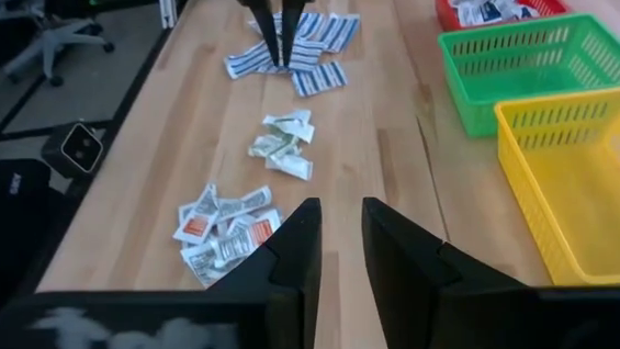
If I push the yellow bin at pixel (584, 141) from its right side, will it move toward the centre or away from the centre of the photo?

toward the centre

If you pull the yellow bin at pixel (584, 141) toward the centre of the photo, on which side of it are you, right or left?

left

